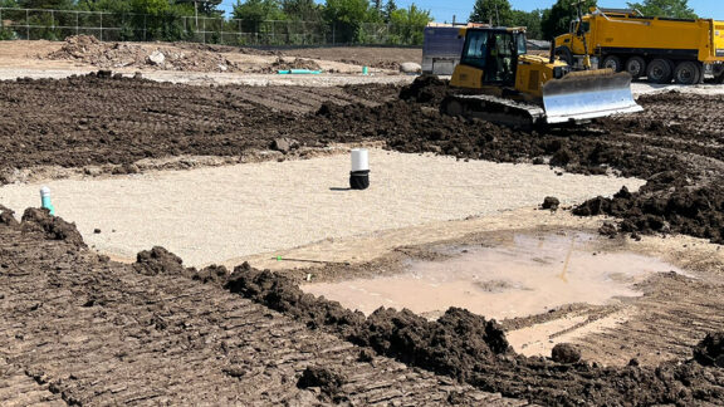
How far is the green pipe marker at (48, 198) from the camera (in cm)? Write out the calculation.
Edge pixels: (44, 186), (50, 214)
Physical size across the line of sight ≈ 37.9 cm
Apparent size = √((50 - 44)² + (214 - 186)²) = 29 px
Focal length ≈ 910 px
Distance from the camera = focal length · physical size / apparent size = 910 · 37.9 / 29 = 1189.3 cm
